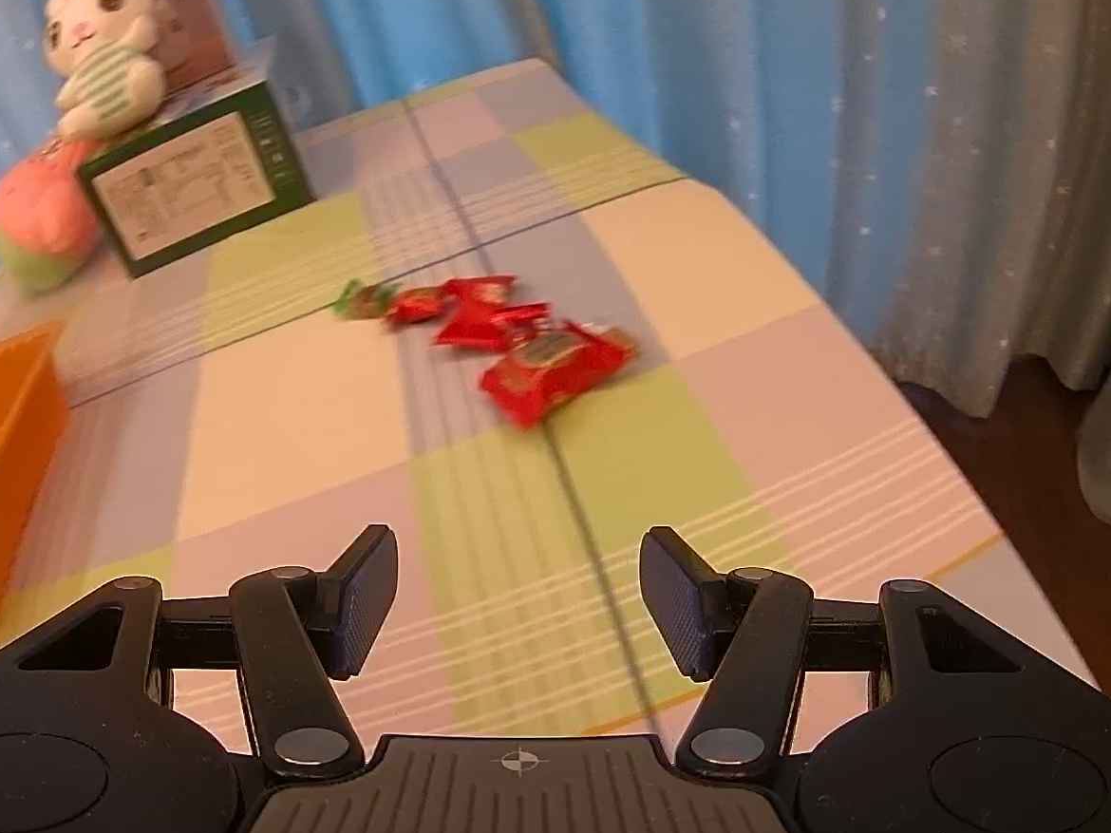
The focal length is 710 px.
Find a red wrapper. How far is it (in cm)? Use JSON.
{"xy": [538, 376], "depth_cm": 35.7}
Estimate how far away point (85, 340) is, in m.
0.56
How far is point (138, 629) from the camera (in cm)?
7.3
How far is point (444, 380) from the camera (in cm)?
41.7
